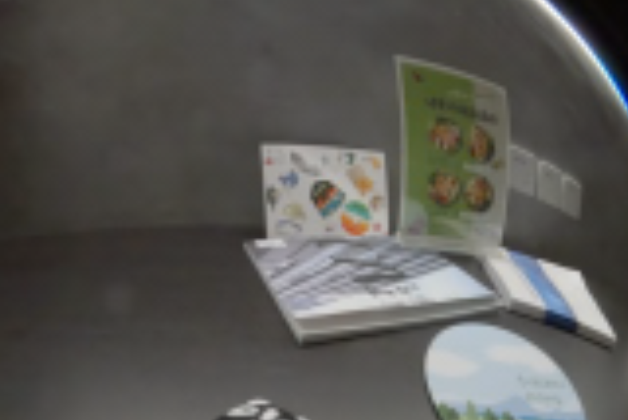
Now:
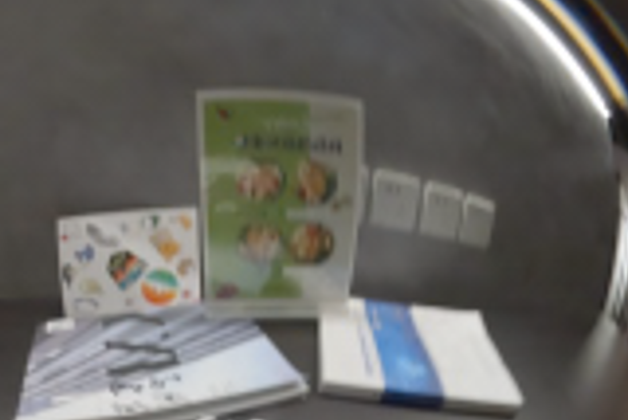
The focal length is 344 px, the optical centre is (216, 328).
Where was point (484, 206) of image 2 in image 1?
[575, 184]
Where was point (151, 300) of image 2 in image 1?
[348, 229]
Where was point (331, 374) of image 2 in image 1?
[515, 294]
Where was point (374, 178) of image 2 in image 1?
[508, 149]
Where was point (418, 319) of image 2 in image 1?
[545, 268]
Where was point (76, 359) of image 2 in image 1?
[313, 268]
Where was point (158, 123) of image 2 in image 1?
[351, 75]
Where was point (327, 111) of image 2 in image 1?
[486, 92]
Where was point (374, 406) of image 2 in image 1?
[540, 324]
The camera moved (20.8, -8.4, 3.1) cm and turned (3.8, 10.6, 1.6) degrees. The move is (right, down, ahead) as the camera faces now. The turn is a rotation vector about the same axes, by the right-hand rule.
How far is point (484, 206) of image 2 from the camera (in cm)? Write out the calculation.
Same point in image 1: (575, 184)
Lens distortion: too large to triangulate
Depth ≈ 46.5 cm
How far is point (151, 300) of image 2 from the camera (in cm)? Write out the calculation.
Same point in image 1: (348, 229)
Lens distortion: too large to triangulate
Depth ≈ 51.3 cm
